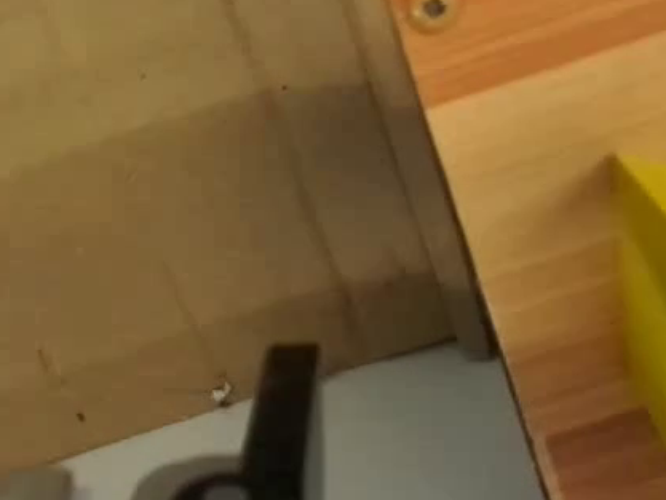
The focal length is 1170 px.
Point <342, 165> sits 27.7 cm from the camera.
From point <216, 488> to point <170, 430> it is 19.1 cm.
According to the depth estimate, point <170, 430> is 30.4 cm from the camera.
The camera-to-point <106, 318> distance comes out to 29.3 cm.
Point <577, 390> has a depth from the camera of 18.8 cm.
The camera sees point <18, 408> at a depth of 30.4 cm.
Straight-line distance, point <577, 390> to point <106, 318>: 14.2 cm.
